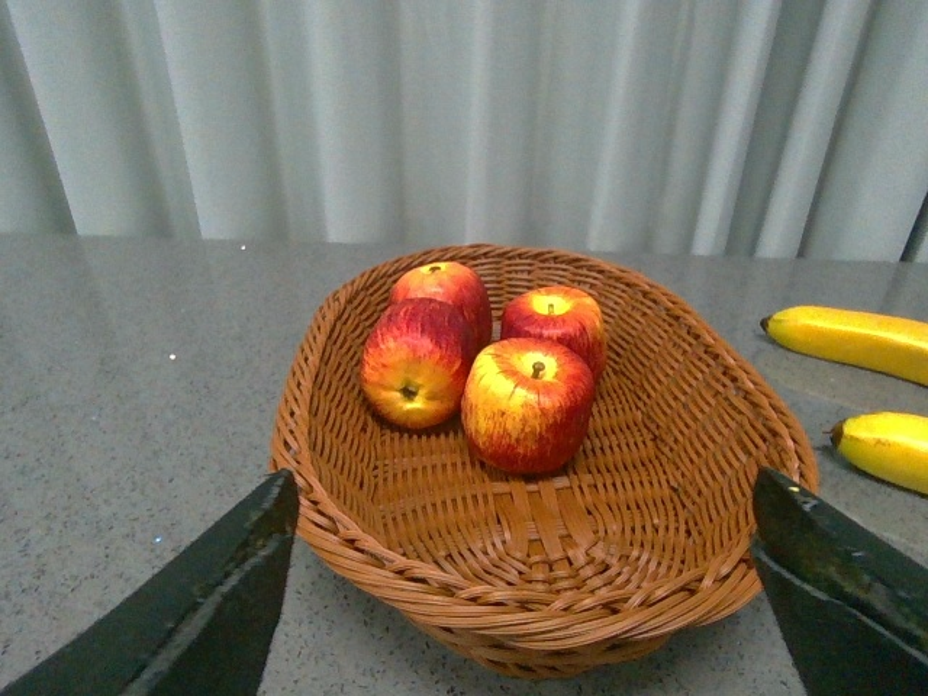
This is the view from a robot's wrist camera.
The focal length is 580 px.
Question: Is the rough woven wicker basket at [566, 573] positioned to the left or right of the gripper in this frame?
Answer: Right

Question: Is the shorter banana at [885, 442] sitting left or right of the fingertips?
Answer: Right

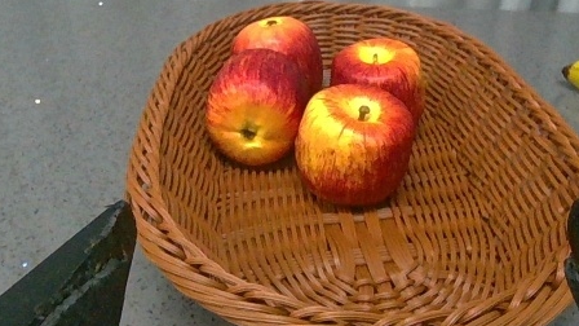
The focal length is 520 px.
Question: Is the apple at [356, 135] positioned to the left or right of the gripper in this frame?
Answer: Right

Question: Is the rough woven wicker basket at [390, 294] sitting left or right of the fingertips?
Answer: Right

